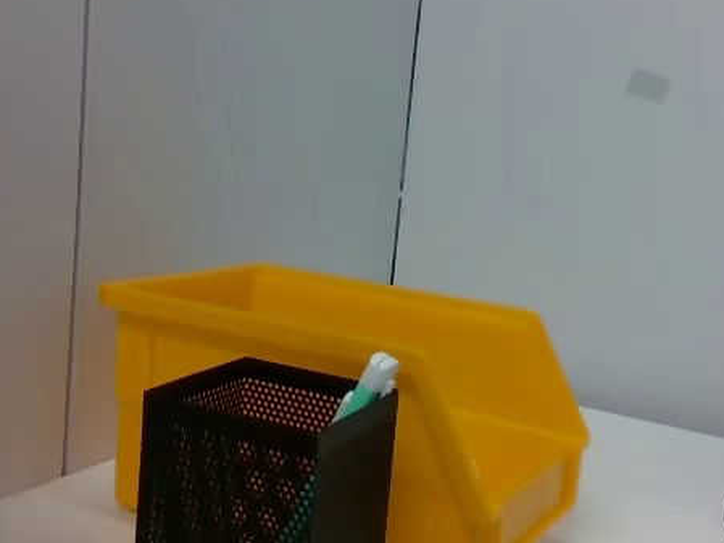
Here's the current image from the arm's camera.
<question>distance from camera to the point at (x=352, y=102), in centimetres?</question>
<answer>78.4cm</answer>
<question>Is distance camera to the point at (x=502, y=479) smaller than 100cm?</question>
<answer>yes</answer>
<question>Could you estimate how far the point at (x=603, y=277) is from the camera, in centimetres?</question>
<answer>82.6cm</answer>
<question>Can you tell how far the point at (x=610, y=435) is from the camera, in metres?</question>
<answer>0.741m</answer>
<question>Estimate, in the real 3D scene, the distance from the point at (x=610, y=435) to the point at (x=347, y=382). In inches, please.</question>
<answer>15.8in</answer>
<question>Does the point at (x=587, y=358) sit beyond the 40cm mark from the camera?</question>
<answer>yes</answer>
